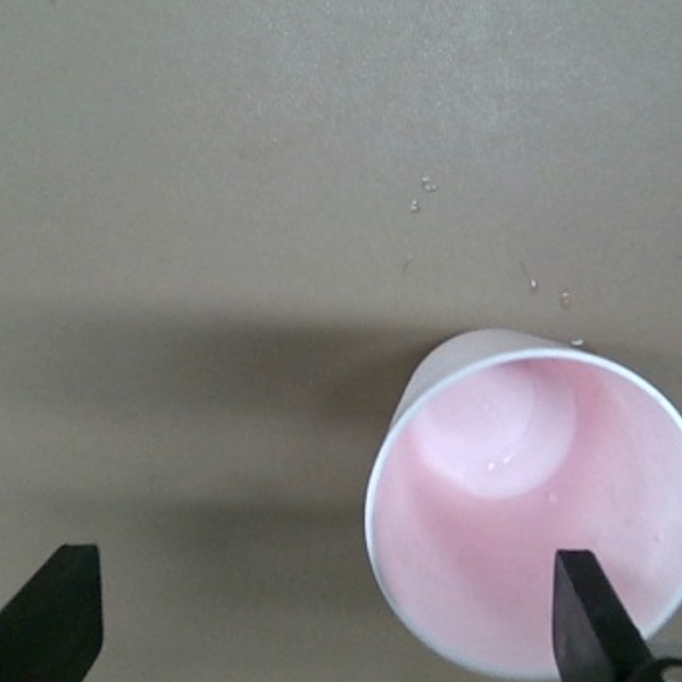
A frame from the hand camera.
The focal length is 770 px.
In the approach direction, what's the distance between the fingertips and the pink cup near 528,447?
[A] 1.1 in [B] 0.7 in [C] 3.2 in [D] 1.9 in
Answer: C
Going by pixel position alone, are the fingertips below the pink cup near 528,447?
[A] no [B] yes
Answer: B
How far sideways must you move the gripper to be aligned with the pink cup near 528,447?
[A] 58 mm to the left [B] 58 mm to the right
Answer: B
